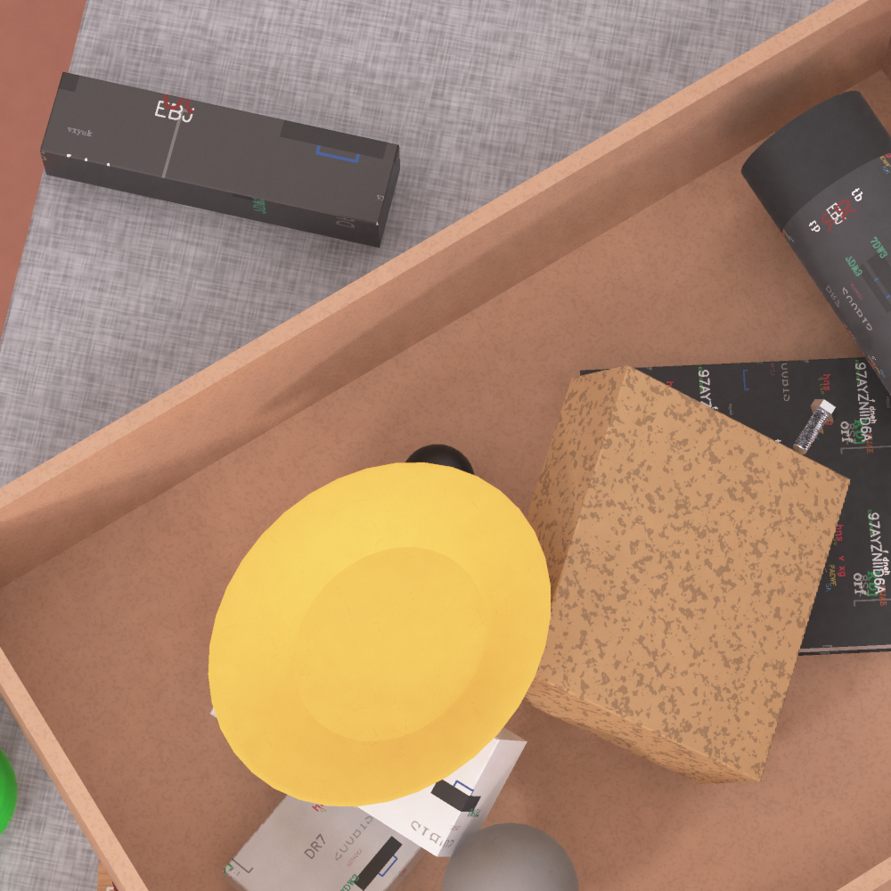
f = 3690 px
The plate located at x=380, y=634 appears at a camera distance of 1.8 metres.
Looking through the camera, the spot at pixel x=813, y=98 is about 2.0 metres away.
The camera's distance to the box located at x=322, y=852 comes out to 1.9 metres.
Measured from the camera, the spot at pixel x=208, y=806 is 1.9 metres away.
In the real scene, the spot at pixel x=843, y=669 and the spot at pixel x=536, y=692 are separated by 0.2 metres, point to point.
